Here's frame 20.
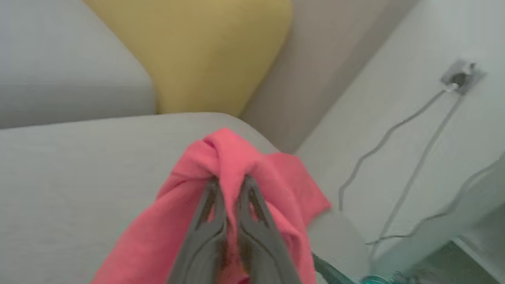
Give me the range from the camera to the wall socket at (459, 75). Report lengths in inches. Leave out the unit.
33.5
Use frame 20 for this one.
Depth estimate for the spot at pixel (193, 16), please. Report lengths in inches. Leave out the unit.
29.2
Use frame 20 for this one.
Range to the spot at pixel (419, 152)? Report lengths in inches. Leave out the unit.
33.4
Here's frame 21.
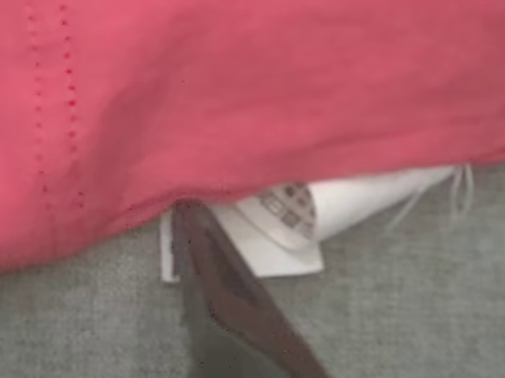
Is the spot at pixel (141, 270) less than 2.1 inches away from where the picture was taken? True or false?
false
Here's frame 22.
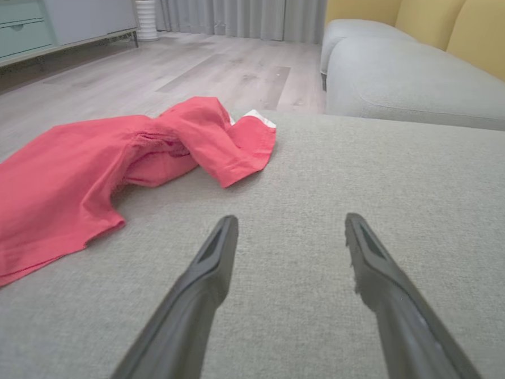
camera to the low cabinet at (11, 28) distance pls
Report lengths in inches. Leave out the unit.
65.5
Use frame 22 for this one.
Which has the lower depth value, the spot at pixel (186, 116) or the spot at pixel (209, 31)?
spot at pixel (186, 116)
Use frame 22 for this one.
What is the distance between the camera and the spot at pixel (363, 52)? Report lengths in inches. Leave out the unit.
41.3
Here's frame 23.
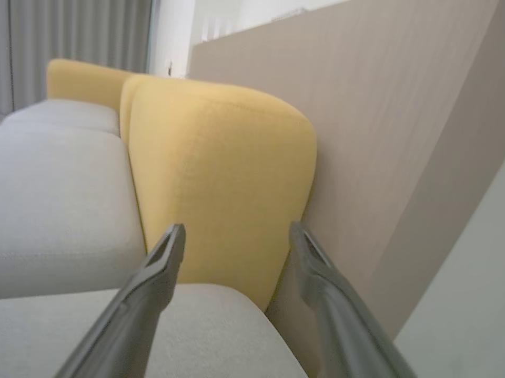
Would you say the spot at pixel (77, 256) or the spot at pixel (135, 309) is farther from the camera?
spot at pixel (77, 256)
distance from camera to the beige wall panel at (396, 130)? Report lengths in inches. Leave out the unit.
18.2
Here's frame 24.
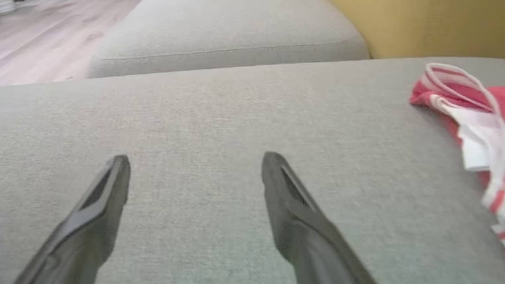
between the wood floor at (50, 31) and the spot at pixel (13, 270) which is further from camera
wood floor at (50, 31)
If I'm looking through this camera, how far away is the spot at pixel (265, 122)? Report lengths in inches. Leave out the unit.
11.4
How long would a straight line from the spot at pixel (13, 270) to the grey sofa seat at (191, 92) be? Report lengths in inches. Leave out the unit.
9.1
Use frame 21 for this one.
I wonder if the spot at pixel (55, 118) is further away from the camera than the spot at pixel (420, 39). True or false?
false
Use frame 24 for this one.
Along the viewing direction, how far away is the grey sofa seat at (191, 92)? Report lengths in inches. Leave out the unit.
13.6
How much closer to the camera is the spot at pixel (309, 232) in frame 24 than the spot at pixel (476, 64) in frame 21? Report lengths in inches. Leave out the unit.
1.6
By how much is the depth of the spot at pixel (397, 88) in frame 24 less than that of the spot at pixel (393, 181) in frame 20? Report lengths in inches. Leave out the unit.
20.9
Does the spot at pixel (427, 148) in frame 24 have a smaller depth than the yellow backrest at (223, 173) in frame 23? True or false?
true
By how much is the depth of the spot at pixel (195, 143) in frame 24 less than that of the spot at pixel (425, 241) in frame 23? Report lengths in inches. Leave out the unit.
8.6
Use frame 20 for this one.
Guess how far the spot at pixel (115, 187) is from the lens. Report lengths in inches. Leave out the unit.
14.8
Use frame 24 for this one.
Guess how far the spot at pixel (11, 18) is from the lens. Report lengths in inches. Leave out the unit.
102.1
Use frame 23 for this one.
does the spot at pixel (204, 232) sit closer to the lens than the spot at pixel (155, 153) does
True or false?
true
